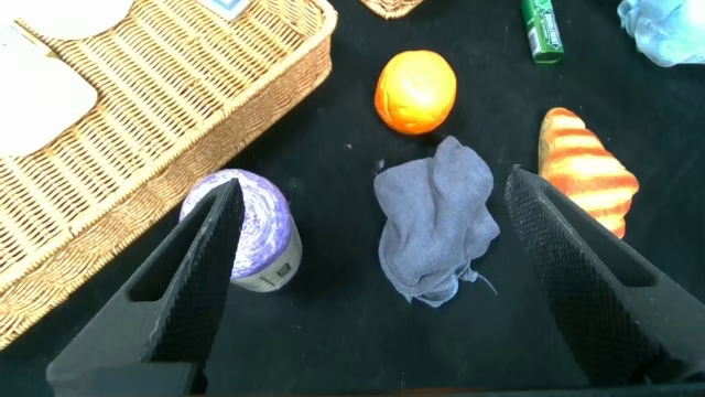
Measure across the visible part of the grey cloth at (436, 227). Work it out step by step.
Actual span ≈ 11.9 cm
Opposite edges: (428, 157), (446, 302)
Span in the image = √((446 − 428)² + (302 − 157)²) = 146 px
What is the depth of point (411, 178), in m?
0.29
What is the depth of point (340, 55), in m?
0.37
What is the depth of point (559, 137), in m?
0.33
